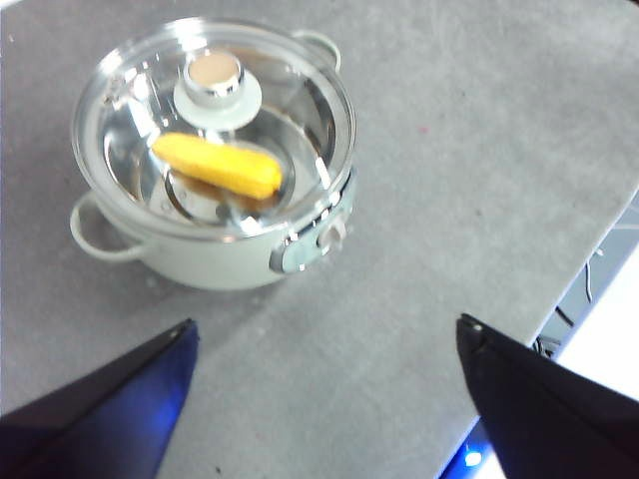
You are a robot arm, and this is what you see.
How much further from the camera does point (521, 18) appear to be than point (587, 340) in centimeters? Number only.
20.3

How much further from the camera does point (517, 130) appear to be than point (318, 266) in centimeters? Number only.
10.3

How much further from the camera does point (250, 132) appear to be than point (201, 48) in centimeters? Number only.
8.2

